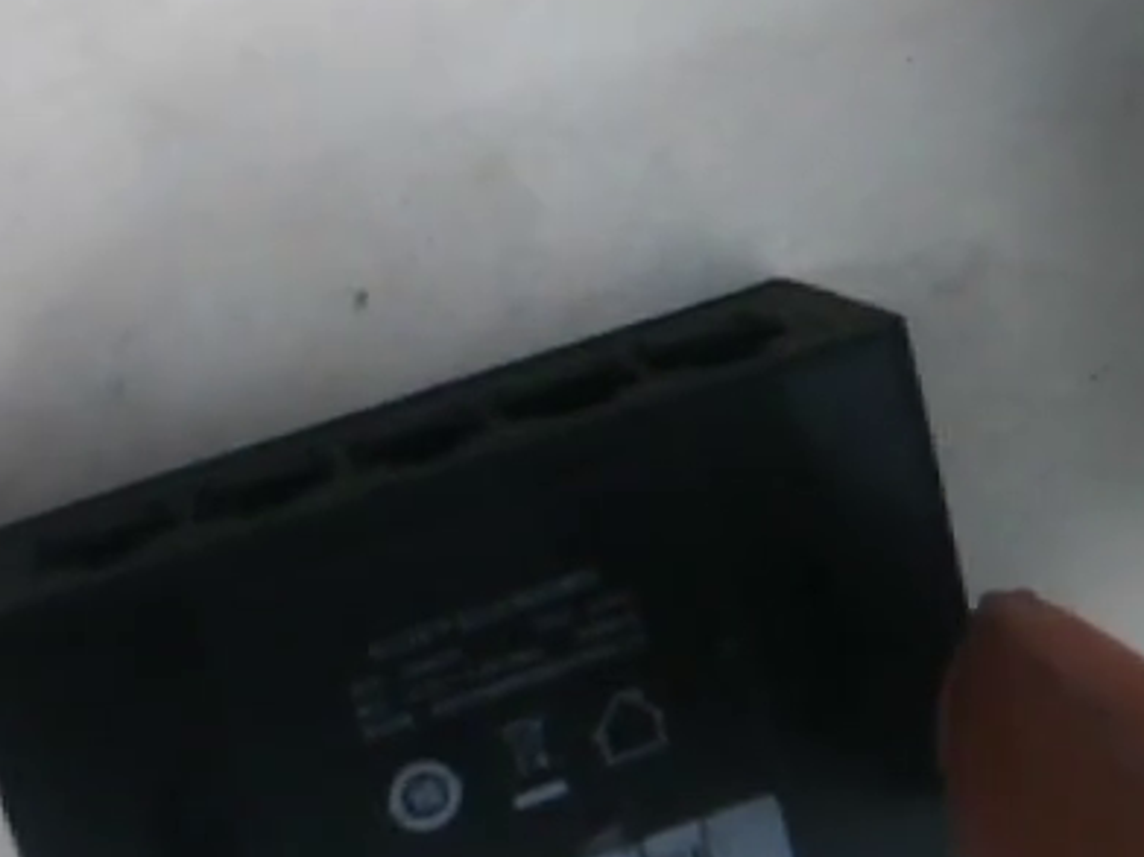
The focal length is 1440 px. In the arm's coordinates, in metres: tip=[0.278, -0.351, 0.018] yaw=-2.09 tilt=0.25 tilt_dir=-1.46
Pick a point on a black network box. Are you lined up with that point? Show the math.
Black network box: at (431, 726)
Where the gripper would land: (383, 693)
Offset right in the image ≈ 0.003 m
Offset up in the image ≈ -0.002 m
Image right, in the arm's axes = (cos(yaw), sin(yaw)) = (cos(-2.09), sin(-2.09)) = (-0.496, -0.868)
Image up, in the arm's axes = (-sin(yaw), cos(yaw)) = (0.868, -0.496)
Move = offset right × image right + offset up × image up = 0.003 × (-0.496, -0.868) + (-0.002) × (0.868, -0.496) = (-0.003, -0.002) m
New position = tip + move = (0.278, -0.351) + (-0.003, -0.002) = (0.275, -0.353) m
Distance to move = √((-0.003)² + (-0.002)²) = 0.004 m
Lined up (within 0.02 m)? 0.004 < 0.02, so yes
